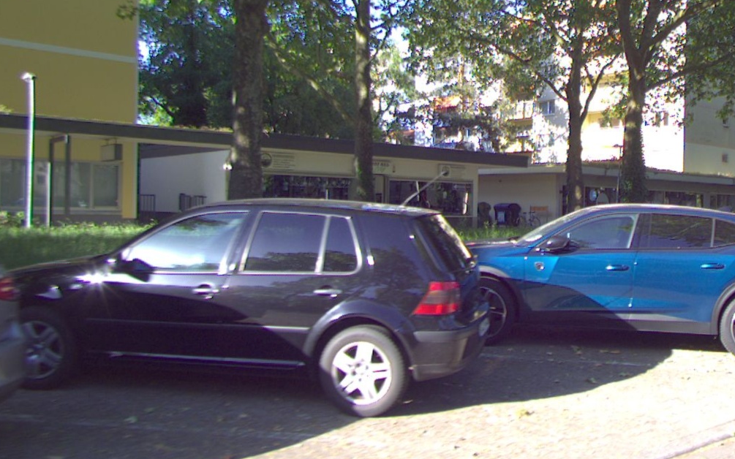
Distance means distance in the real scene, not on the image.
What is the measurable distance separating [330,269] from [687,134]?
49.5 metres

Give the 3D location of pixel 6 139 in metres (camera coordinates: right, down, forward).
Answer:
(-11.68, -2.89, 25.99)

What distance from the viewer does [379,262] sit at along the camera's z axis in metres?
5.21

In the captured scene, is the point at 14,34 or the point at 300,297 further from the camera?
the point at 14,34

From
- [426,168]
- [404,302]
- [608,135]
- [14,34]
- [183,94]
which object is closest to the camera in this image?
[404,302]

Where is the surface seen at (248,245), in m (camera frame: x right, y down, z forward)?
(-0.83, 0.11, 5.42)

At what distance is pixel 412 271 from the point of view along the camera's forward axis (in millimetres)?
5074

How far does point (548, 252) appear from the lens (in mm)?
7240

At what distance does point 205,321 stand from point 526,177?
36.9 metres

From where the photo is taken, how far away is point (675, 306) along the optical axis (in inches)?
271

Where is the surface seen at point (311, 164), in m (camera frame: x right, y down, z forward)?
(-2.15, -2.53, 30.08)

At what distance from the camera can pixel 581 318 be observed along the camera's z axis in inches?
279

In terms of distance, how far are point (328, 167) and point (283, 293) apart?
83.6ft

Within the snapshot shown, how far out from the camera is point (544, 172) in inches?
1555

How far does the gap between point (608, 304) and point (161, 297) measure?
4181mm

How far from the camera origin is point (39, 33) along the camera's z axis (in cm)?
2636

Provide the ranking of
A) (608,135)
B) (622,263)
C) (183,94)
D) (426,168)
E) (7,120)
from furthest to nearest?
(608,135) > (183,94) > (426,168) > (7,120) > (622,263)

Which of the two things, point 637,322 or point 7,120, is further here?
point 7,120

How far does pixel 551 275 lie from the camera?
7.20 metres

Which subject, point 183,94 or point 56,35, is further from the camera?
point 183,94

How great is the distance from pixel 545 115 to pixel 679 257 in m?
53.3

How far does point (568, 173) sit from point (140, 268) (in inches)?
942

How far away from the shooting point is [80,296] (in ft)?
18.7
